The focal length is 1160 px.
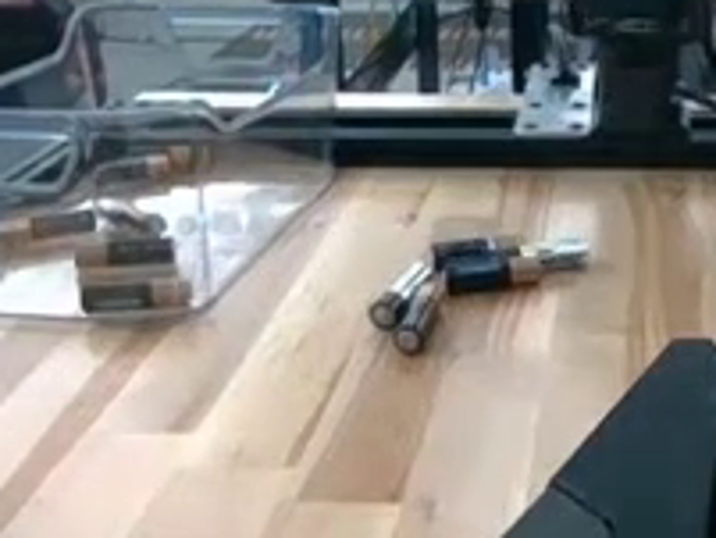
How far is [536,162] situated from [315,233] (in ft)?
0.559

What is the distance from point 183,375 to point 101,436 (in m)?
0.053

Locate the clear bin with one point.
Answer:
(87, 158)

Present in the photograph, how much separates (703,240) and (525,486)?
252 millimetres

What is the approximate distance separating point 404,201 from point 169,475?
30.0 centimetres

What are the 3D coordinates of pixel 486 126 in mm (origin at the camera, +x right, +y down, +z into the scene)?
(91, -101, 813)

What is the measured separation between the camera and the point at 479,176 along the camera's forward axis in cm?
75.3

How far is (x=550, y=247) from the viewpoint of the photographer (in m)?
0.622

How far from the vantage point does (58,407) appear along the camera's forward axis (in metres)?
0.523

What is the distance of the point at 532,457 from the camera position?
44.7 cm

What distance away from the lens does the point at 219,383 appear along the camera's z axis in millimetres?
529

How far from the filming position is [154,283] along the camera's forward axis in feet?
1.949

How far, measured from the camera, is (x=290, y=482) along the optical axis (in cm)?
45.2

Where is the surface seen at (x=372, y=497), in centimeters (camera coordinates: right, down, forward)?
(0.7, 8.3, 43.5)

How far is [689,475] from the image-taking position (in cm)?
7.4
